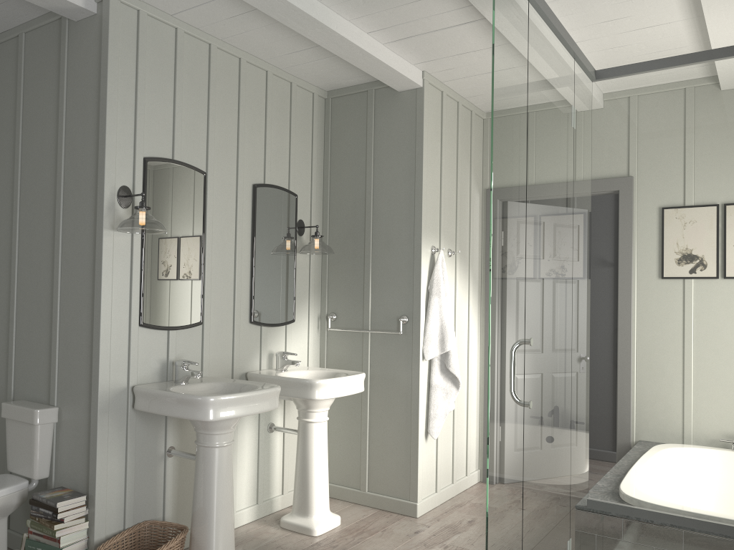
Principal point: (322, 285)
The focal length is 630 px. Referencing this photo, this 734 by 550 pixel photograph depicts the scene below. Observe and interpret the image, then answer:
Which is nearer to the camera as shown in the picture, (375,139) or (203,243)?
(203,243)

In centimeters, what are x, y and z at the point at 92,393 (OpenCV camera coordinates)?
(-107, 50, 294)

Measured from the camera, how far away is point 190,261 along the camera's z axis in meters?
3.36

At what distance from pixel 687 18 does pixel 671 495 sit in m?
1.14

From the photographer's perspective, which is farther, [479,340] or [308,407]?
[479,340]

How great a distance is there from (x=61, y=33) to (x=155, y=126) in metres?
0.66

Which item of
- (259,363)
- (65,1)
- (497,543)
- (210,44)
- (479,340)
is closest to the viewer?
(497,543)

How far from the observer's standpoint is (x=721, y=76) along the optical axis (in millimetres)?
1470

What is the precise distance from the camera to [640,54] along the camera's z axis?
157 cm

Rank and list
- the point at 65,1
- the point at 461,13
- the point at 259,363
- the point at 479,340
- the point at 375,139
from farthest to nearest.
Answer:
1. the point at 479,340
2. the point at 375,139
3. the point at 259,363
4. the point at 461,13
5. the point at 65,1

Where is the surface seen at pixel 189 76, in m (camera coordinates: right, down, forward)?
(-0.71, -1.11, 3.38)

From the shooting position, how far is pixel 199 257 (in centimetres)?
342

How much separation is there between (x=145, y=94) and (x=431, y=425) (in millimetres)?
2545

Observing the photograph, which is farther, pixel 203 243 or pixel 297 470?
pixel 297 470

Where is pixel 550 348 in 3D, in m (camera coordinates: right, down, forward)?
(0.60, 0.17, 1.67)

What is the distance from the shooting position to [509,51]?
1764 millimetres

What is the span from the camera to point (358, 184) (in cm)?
424

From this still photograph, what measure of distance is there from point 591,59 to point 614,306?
2.10 ft

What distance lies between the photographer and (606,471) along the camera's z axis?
62.4 inches

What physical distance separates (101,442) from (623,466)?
2.25 metres

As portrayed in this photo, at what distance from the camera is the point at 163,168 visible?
3.22 metres

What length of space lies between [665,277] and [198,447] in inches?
87.7

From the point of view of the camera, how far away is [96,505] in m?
2.91
